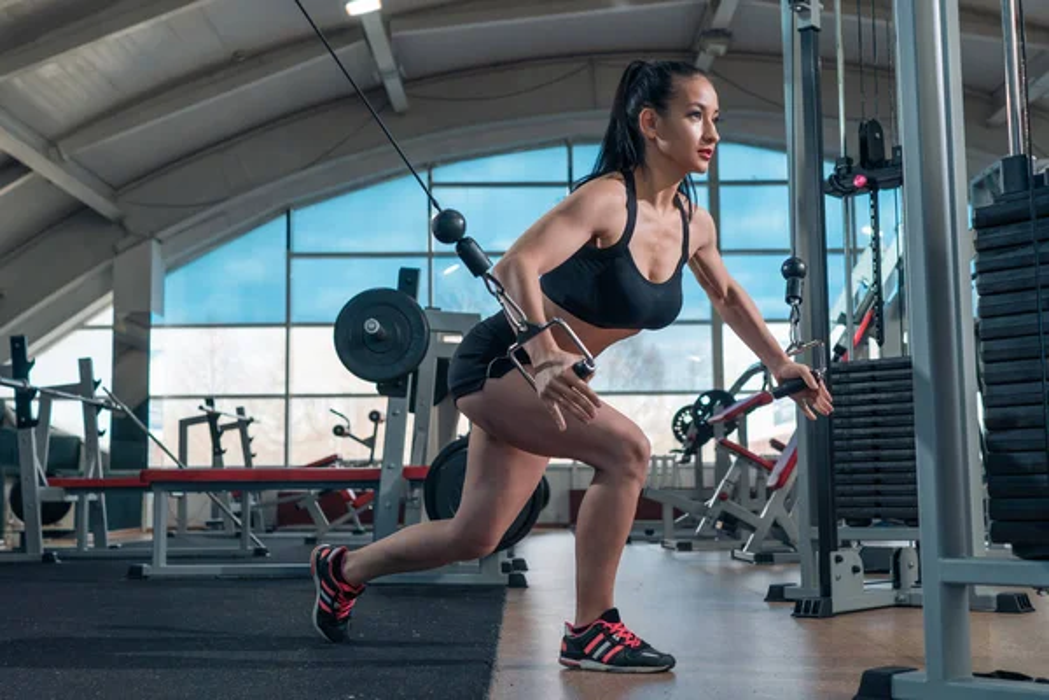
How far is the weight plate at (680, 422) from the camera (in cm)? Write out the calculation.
Edge pixels: (688, 404), (678, 442)
Real size ≈ 24.1 cm
Size in the image = √((688 - 678)² + (442 - 404)²) = 39 px
Focal length ≈ 1180 px
Depth = focal length · real size / size in the image = 1180 · 24.1 / 39 = 729.2 cm
